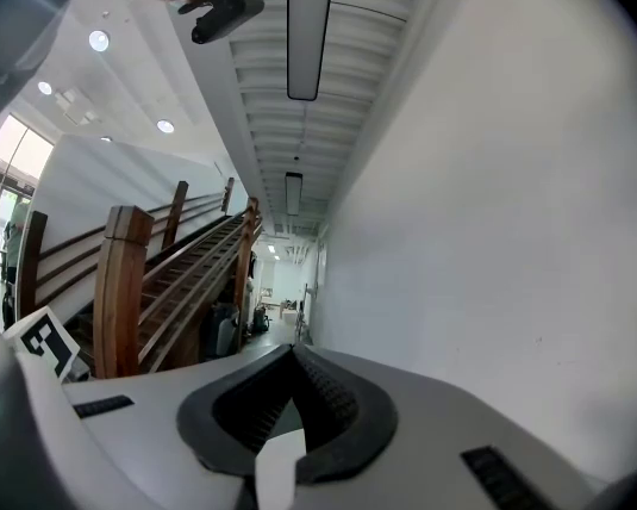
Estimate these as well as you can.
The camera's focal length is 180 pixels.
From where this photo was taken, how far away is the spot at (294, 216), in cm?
Somewhere near 346.2 cm.
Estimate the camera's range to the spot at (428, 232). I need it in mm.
About 680 mm.
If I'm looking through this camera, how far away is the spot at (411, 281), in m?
It's roughly 0.755 m from the lens.
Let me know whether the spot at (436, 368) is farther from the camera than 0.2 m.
Yes.
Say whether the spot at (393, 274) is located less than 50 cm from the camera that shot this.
No.
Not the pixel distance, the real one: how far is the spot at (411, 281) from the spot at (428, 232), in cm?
approx 22.0 cm
